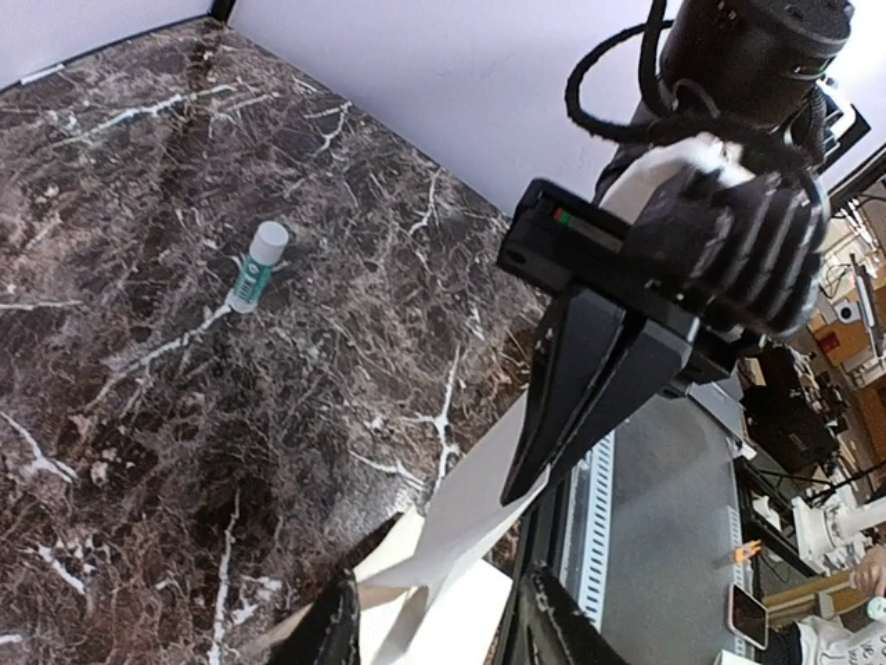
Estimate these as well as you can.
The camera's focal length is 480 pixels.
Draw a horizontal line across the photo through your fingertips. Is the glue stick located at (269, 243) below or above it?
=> above
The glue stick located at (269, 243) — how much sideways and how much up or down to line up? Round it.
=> 0.12 m to the left, 0.02 m up
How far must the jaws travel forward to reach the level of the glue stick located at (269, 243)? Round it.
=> ~0.25 m
